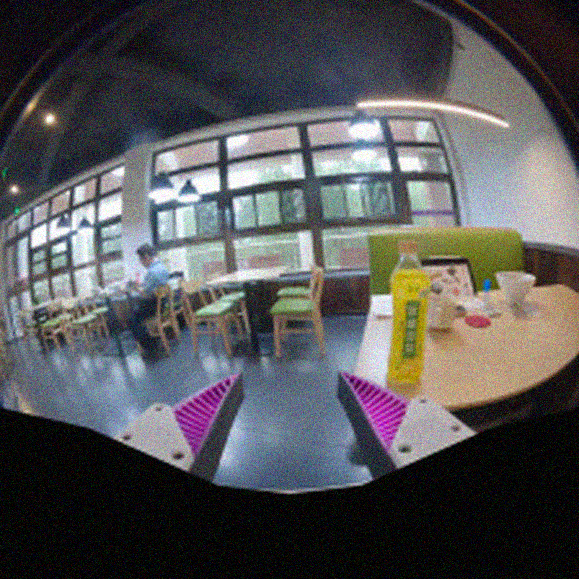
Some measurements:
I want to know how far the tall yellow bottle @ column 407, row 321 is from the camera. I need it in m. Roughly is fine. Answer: 0.3
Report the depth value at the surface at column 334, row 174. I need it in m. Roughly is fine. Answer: 3.0
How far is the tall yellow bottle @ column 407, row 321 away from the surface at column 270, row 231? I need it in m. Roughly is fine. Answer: 3.2
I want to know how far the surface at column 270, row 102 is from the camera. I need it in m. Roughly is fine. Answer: 2.4
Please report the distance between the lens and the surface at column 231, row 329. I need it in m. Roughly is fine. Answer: 3.0
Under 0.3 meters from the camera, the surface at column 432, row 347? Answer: No
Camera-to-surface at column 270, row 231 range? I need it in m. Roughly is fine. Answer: 3.4
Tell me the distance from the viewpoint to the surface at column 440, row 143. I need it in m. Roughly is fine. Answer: 2.4
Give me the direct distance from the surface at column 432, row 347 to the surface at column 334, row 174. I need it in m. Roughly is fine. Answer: 3.2
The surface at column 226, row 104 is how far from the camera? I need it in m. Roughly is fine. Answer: 2.2
